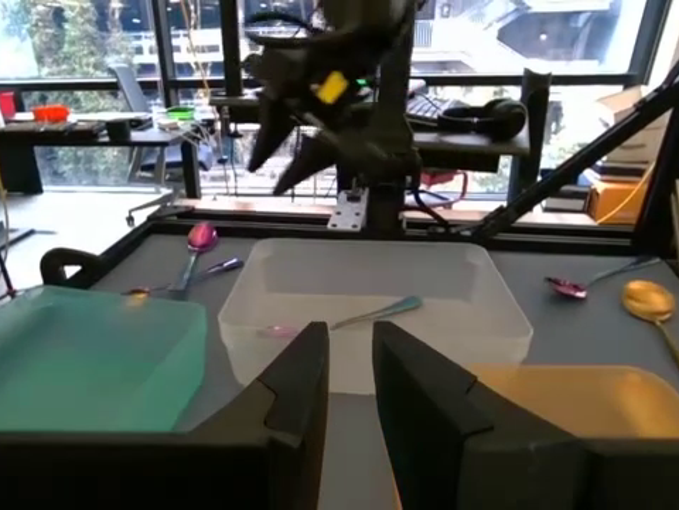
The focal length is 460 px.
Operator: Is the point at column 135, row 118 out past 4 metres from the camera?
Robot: nope
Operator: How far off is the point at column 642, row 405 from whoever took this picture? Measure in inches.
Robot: approximately 12.9 inches
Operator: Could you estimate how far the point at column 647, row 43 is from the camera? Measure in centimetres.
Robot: approximately 314.0 centimetres
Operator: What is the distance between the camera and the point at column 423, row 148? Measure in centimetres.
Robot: approximately 104.2 centimetres
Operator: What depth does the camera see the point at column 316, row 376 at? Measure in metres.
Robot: approximately 0.076 metres
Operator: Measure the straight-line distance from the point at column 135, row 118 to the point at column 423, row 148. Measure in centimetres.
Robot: approximately 156.5 centimetres
